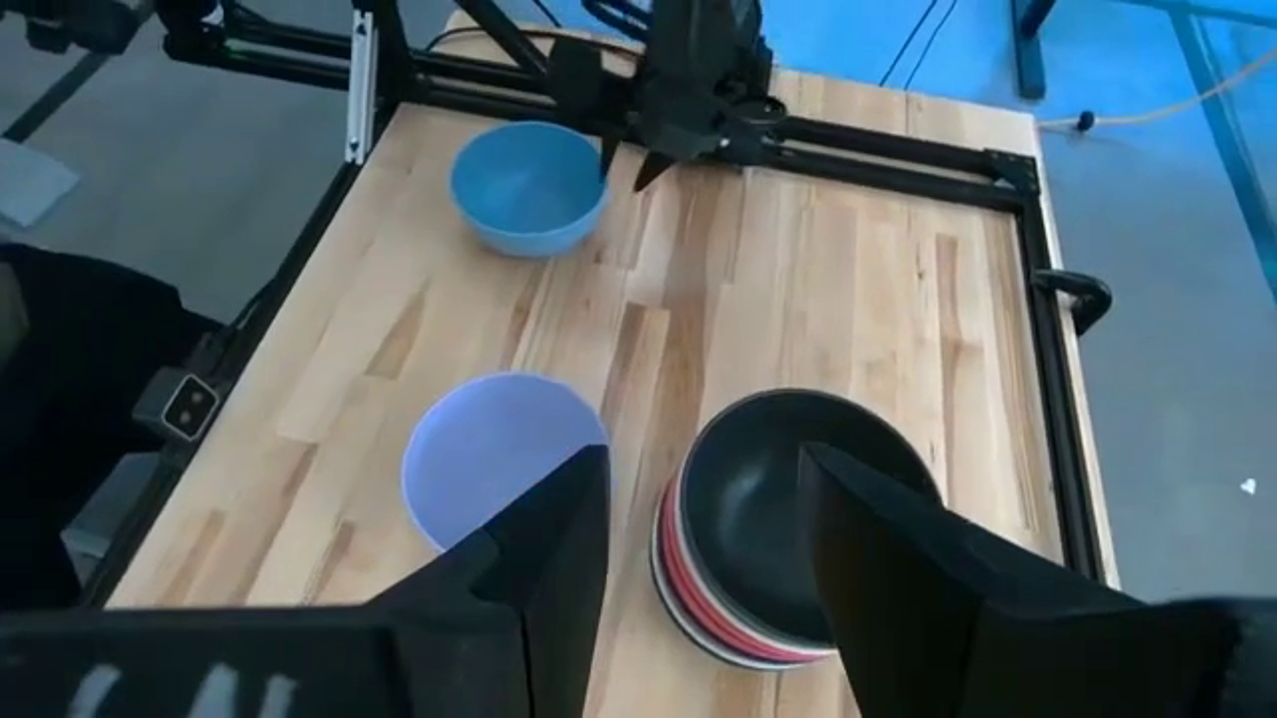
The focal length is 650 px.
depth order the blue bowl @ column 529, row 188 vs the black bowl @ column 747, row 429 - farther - The blue bowl
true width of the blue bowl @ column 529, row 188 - 146 mm
